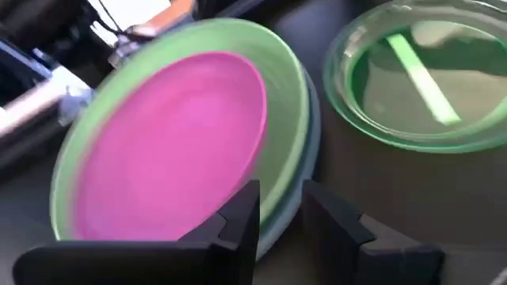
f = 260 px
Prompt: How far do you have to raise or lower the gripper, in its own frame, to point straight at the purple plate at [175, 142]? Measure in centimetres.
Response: The gripper should go 2.7 centimetres down.

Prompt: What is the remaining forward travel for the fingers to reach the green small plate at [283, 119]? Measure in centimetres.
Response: It's 9.6 centimetres.

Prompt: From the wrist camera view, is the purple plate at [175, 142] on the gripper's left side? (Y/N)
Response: Y.

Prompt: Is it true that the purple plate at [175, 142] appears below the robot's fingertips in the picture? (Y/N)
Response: N.

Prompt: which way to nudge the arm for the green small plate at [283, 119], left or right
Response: Right.

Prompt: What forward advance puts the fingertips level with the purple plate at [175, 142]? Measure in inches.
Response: About 5.3 inches.

